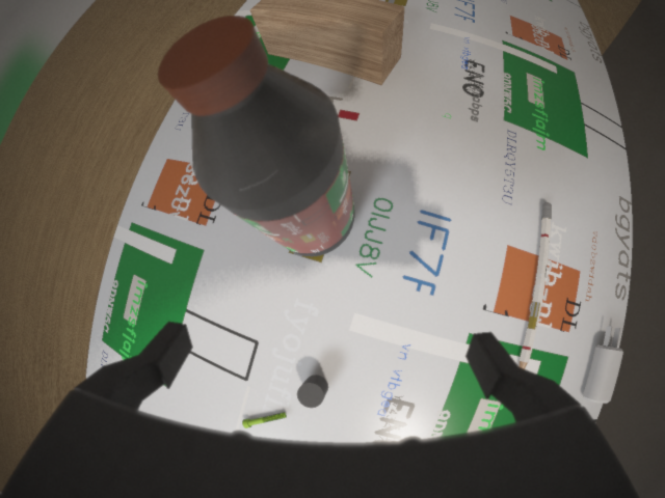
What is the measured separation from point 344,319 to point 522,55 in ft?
1.098

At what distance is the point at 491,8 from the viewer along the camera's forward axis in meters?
0.241

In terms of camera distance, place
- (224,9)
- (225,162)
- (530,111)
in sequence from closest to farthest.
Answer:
1. (225,162)
2. (530,111)
3. (224,9)

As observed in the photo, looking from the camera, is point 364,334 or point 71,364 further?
point 71,364

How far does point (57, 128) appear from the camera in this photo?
134.6 cm

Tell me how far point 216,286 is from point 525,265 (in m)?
0.243

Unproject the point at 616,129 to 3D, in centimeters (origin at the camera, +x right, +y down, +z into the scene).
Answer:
(32.2, -13.6, 19.4)

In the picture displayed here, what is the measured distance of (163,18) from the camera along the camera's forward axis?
54.28 inches

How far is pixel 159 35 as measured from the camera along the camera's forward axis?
52.10 inches

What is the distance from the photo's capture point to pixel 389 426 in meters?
0.182

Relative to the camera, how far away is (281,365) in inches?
7.86

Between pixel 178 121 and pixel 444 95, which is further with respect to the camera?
pixel 178 121

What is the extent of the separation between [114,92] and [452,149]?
2014 millimetres

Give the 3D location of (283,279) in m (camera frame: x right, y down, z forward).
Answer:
(-0.036, 0.023, 0.211)

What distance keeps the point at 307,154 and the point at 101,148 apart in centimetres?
175.2

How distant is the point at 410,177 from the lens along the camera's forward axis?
8.38 inches

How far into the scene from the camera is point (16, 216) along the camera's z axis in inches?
50.29
